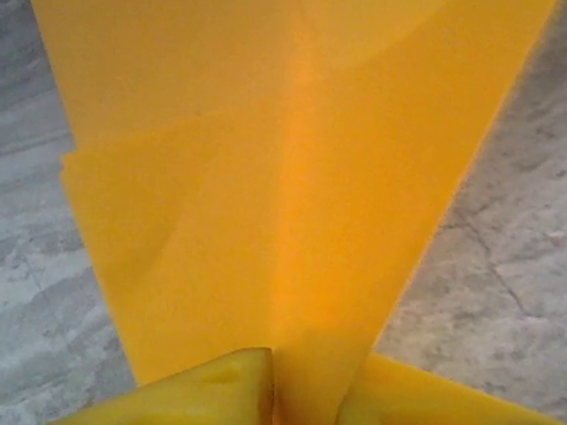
Camera-to-folded orange paper at [311, 48] range?
(A) 13.7 cm
(B) 5.9 cm
(C) 3.9 cm
(D) 9.0 cm
D

Work out how far the surface at [313, 257] is from the camera's viewpoint.
(A) 9.4 cm
(B) 6.0 cm
A

How far is the surface at [466, 141] from where the picture was taken?
(A) 4.3 cm
(B) 44.2 cm
(C) 9.3 cm
(D) 20.3 cm
C

How far does the camera sit from the surface at [225, 76]?
(A) 5.3 cm
(B) 9.0 cm
B

Depth estimate for the surface at [151, 22], please.
(A) 9.0 cm
(B) 4.2 cm
A

In this picture, how far from the camera is the surface at [205, 229]?
(A) 16.0 cm
(B) 9.3 cm
(C) 5.4 cm
B

